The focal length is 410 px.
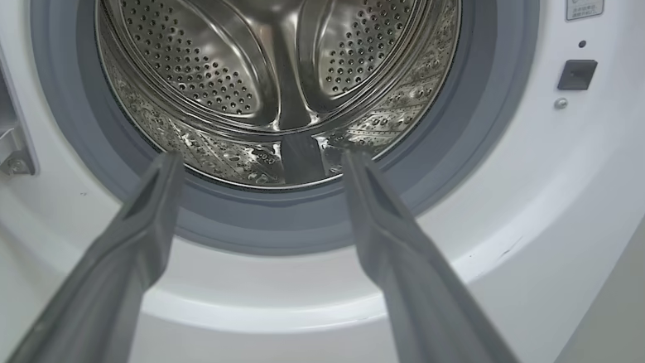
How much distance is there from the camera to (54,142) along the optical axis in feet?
0.94

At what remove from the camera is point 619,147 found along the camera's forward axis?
32.8 cm

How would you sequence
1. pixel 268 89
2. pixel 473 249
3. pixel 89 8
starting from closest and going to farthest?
pixel 89 8 < pixel 473 249 < pixel 268 89

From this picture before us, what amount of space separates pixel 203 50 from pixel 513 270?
1.752 ft

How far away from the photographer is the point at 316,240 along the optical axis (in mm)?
376

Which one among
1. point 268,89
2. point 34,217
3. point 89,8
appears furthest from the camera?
point 268,89

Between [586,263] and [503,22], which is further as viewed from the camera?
[586,263]

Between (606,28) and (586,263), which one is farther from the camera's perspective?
(586,263)

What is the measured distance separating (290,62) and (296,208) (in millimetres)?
351

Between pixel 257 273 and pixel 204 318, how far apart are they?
0.07 metres

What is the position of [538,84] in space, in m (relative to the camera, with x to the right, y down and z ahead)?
(0.157, -0.072, 0.312)

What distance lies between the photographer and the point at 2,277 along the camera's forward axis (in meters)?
0.33

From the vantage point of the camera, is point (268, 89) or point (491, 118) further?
point (268, 89)

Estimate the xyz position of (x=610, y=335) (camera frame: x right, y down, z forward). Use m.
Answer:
(0.458, 0.244, 0.728)

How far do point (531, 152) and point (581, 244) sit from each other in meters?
0.10

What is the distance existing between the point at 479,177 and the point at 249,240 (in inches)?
7.99

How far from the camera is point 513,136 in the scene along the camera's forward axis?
0.34 metres

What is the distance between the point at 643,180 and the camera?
35.3cm

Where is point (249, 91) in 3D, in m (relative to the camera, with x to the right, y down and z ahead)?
(-0.128, -0.157, 0.698)

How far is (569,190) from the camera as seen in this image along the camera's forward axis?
1.161 ft

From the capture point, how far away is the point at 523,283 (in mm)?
410

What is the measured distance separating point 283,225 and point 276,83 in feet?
1.25

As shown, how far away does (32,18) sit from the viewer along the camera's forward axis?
23.3 centimetres
